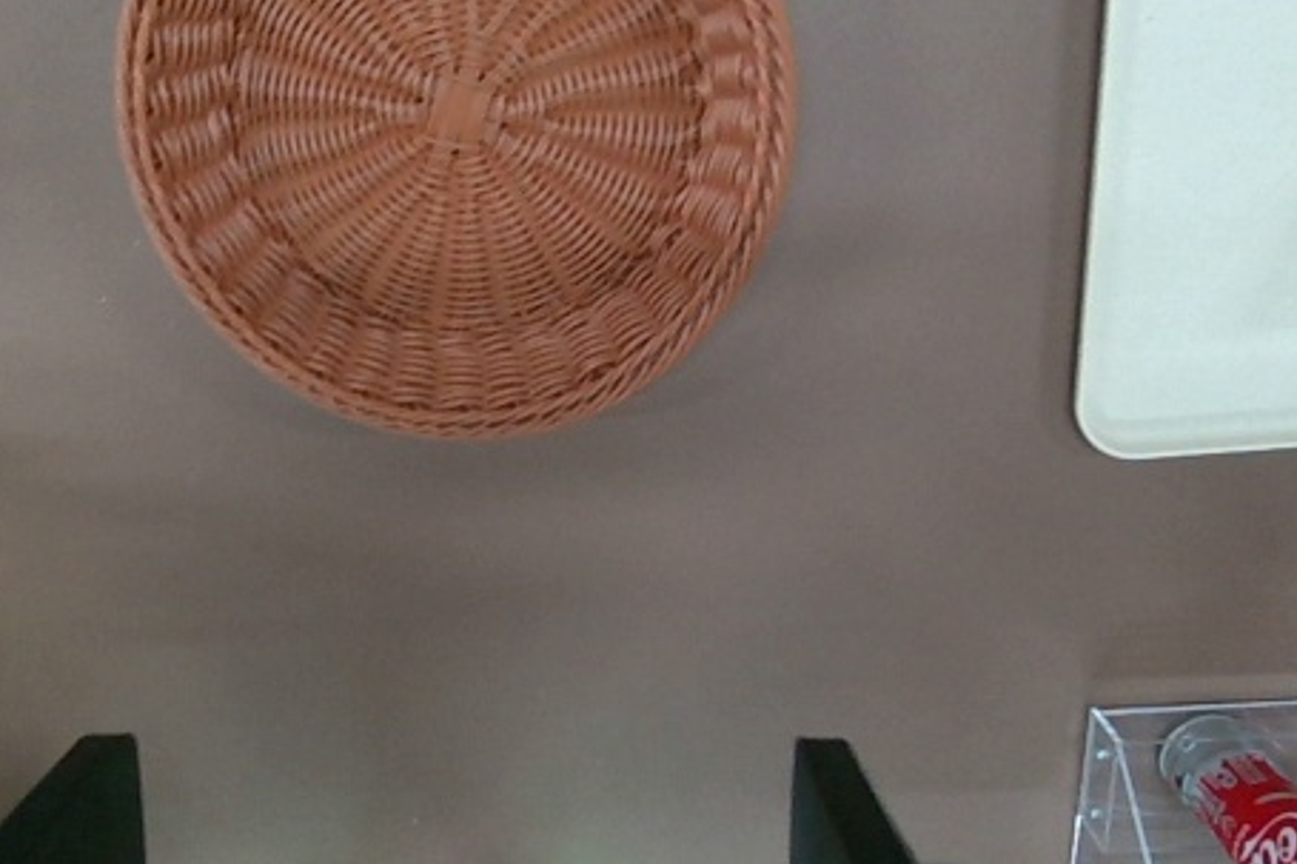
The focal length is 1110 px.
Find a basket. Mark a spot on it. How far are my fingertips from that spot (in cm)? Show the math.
Where the fingertips would meet: at (475, 754), depth ≈ 16.3 cm
Basket: at (457, 101), depth ≈ 51.2 cm
Forward = object depth - fingertip depth = 51.2 - 16.3 = 34.9 cm
Right of the fingertips ≈ -3.4 cm
Down from the fingertips ≈ -19.1 cm
Straight-line distance = sqrt(forward^2 + right^2 + down^2) = sqrt(34.9^2 + (-3.4)^2 + (-19.1)^2) = 39.9 cm
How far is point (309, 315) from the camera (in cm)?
53.3
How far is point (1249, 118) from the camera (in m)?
0.518
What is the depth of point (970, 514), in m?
0.593
